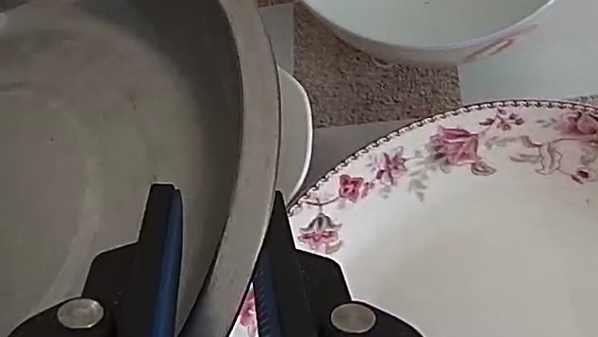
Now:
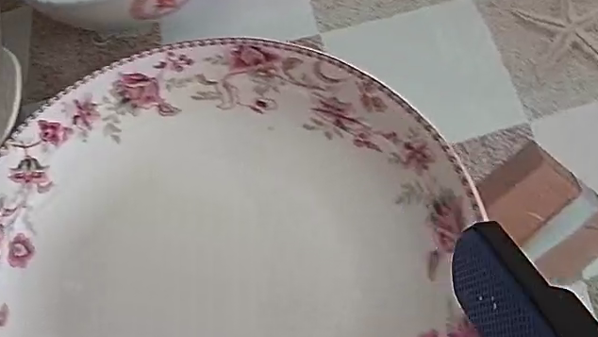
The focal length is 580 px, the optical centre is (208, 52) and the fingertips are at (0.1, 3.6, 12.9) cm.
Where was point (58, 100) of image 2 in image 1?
[365, 153]
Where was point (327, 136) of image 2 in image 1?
out of view
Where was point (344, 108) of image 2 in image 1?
out of view
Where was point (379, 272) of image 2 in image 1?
out of view
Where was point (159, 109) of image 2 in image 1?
[473, 168]
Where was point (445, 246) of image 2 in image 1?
out of view
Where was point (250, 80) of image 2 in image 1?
[578, 148]
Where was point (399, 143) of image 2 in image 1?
out of view
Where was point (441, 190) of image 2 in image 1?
out of view
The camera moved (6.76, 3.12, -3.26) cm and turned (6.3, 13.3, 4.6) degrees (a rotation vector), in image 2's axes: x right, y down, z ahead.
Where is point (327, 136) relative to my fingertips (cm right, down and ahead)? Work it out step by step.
In image 1: out of view, so can't triangulate
Depth ≈ 19.8 cm
Right of the camera = (x - centre x) * depth / focal length = (327 - 208) * 19.8 / 580 = 4.1 cm
Down from the camera = (y - centre y) * depth / focal length = (136 - 52) * 19.8 / 580 = 2.9 cm
From the fingertips = (right, down, depth) - fingertips = (4.1, 2.9, 19.8) - (0.1, 3.6, 12.9) = (4.0, -0.7, 6.9) cm
Would closing now pinch that exact spot? no
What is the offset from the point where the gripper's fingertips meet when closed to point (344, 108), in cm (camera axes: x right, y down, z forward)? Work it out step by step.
In image 1: out of view, so can't triangulate
Depth ≈ 19.3 cm
Right of the camera ≈ 4.7 cm
Down from the camera ≈ 1.9 cm
From the fingertips = (right, down, depth) - fingertips = (4.7, 1.9, 19.3) - (0.1, 3.6, 12.9) = (4.6, -1.7, 6.4) cm
Would closing now pinch that exact spot? no
